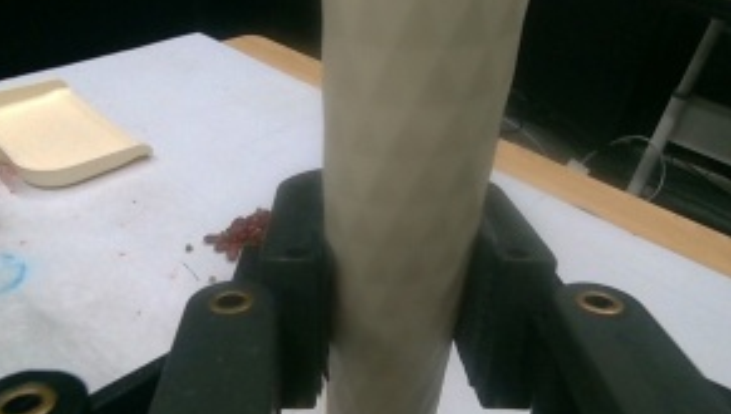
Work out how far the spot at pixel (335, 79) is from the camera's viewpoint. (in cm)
~7.1 centimetres

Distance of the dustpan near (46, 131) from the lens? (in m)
~0.492 metres

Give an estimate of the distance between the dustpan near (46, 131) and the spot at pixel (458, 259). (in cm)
~52.0 centimetres

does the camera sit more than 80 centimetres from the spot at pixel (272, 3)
yes

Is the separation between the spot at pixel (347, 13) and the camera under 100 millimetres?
yes

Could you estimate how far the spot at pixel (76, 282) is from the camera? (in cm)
~34.9 centimetres

